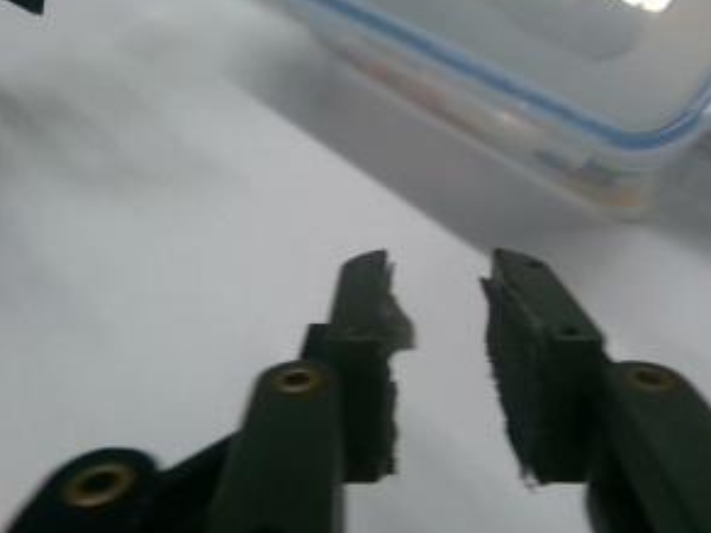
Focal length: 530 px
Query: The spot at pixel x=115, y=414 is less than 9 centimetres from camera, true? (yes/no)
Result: no
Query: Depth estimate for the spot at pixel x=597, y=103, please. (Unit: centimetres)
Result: 14.1 centimetres
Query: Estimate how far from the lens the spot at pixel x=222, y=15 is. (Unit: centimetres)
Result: 32.1 centimetres
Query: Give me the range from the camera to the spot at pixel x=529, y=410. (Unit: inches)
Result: 3.1 inches
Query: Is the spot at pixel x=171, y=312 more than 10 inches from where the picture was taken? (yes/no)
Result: no
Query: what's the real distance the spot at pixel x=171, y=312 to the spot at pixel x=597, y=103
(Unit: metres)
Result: 0.167 metres
